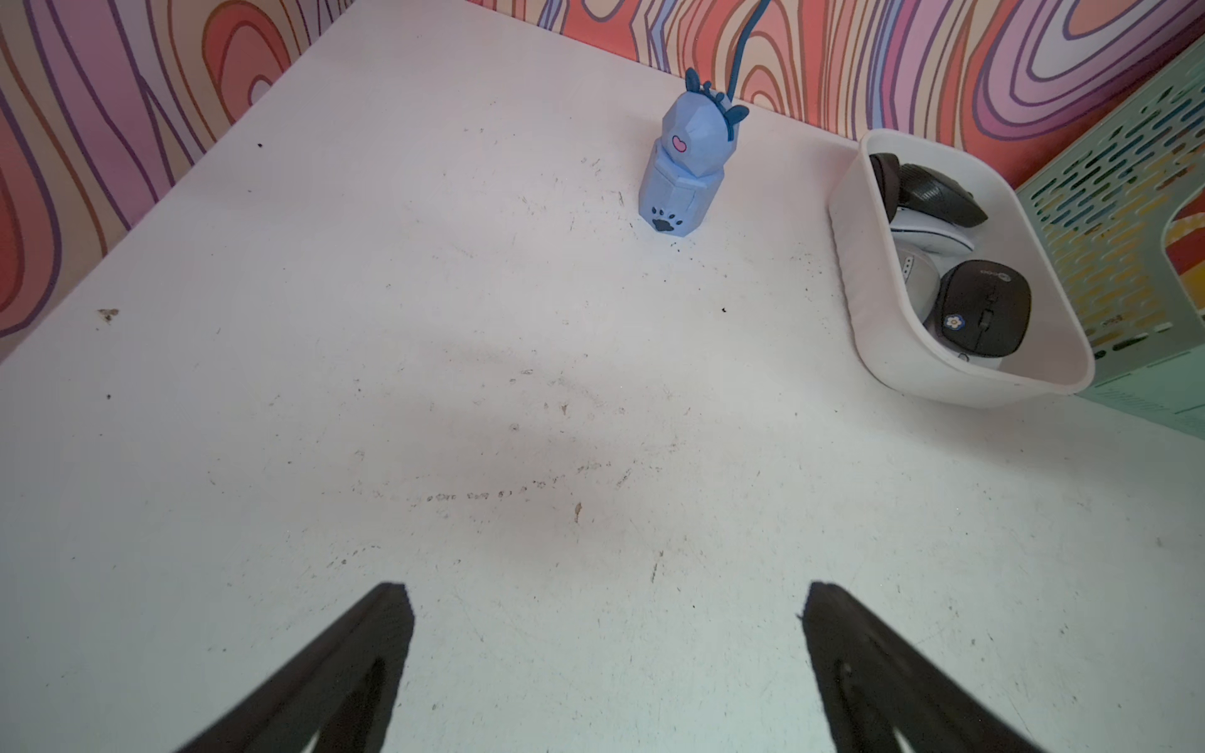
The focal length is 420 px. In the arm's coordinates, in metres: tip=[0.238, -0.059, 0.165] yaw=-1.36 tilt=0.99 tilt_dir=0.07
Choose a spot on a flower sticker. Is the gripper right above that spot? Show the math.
Flower sticker: at (954, 323)
Spot straight below the gripper: (542, 616)
Offset right in the picture ≈ 0.312 m
Offset up in the picture ≈ 0.194 m
Picture right, in the arm's axes = (cos(yaw), sin(yaw)) = (cos(-1.36), sin(-1.36)) = (0.209, -0.978)
Picture up, in the arm's axes = (-sin(yaw), cos(yaw)) = (0.978, 0.209)
Move = offset right × picture right + offset up × picture up = 0.312 × (0.209, -0.978) + 0.194 × (0.978, 0.209) = (0.255, -0.265) m
Target = tip + move = (0.238, -0.059) + (0.255, -0.265) = (0.493, -0.324) m
Distance to move = √(0.255² + (-0.265)²) = 0.368 m
Lined up (within 0.02 m)? 0.368 ≥ 0.02, so no
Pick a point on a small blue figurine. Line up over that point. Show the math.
Small blue figurine: at (685, 176)
Spot straight below the gripper: (542, 616)
Offset right in the picture ≈ 0.084 m
Offset up in the picture ≈ 0.281 m
Picture right, in the arm's axes = (cos(yaw), sin(yaw)) = (cos(-1.36), sin(-1.36)) = (0.209, -0.978)
Picture up, in the arm's axes = (-sin(yaw), cos(yaw)) = (0.978, 0.209)
Move = offset right × picture right + offset up × picture up = 0.084 × (0.209, -0.978) + 0.281 × (0.978, 0.209) = (0.292, -0.023) m
Target = tip + move = (0.238, -0.059) + (0.292, -0.023) = (0.530, -0.082) m
Distance to move = √(0.292² + (-0.023)²) = 0.293 m
Lined up before the move (within 0.02 m)? 0.293 ≥ 0.02, so no
